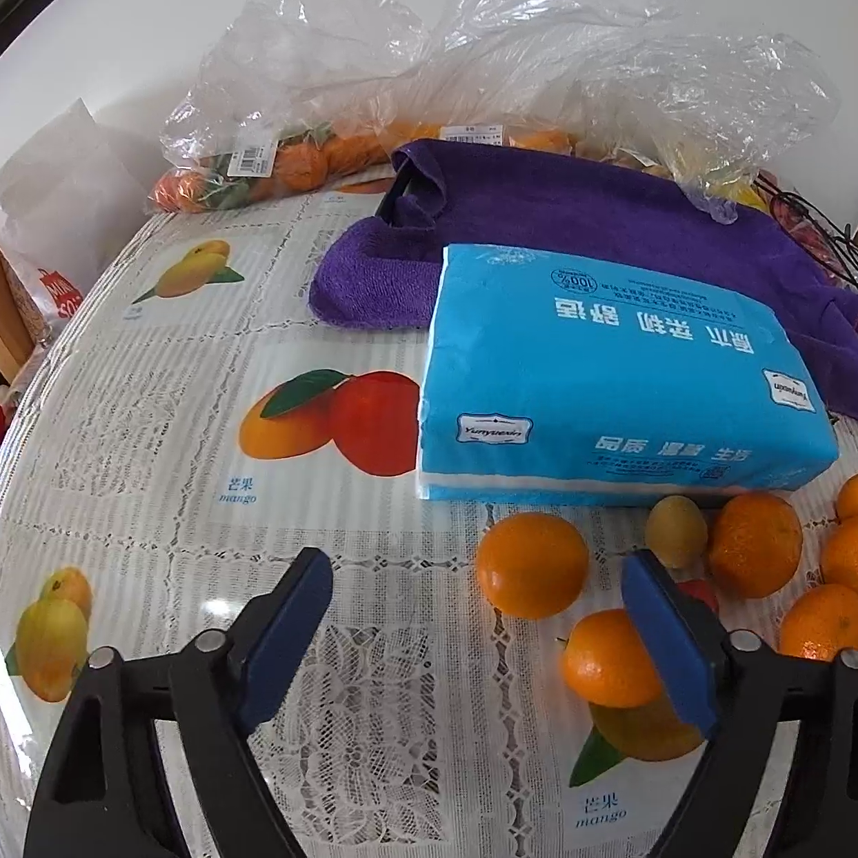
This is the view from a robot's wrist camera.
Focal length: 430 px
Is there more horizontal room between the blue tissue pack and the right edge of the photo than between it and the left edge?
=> no
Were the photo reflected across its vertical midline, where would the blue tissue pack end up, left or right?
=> left
